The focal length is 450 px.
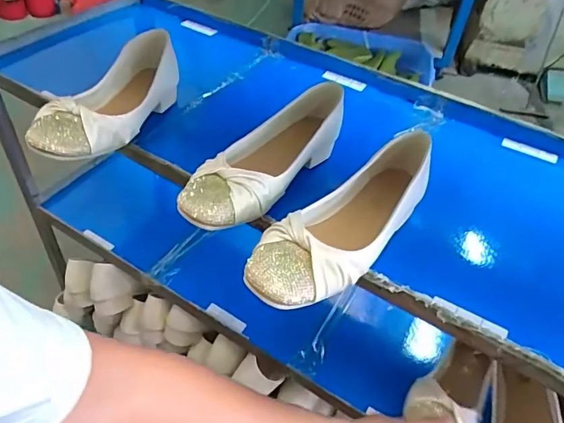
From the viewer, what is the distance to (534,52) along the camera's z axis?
1877 millimetres

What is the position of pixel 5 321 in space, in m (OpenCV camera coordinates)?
(-0.165, 0.066, 0.260)

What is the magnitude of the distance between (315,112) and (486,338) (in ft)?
1.017

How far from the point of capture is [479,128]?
646 mm

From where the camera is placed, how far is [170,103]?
0.611 m

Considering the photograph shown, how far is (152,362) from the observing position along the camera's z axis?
0.353 metres

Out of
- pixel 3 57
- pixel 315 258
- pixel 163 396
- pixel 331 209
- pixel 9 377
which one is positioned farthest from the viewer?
pixel 3 57

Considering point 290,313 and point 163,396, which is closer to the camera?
point 163,396

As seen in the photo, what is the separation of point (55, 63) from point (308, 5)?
4.946 feet

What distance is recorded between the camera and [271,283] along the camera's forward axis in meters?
0.364

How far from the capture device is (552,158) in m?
0.611

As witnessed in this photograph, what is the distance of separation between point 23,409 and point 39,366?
0.025 metres

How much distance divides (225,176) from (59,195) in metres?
0.586

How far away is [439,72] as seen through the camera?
1.978m

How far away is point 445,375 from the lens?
0.656 meters

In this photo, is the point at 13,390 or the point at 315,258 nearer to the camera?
the point at 13,390

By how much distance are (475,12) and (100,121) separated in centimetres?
179.7

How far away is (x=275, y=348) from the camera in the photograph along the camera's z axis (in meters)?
0.737

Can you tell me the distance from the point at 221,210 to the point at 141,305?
0.469m

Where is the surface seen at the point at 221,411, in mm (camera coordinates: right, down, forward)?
(-51, 165, 370)

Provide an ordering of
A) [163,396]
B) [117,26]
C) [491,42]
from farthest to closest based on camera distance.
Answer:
[491,42] → [117,26] → [163,396]

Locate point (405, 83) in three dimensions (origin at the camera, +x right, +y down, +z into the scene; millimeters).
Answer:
(183, -190, 679)

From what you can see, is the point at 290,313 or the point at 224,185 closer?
the point at 224,185
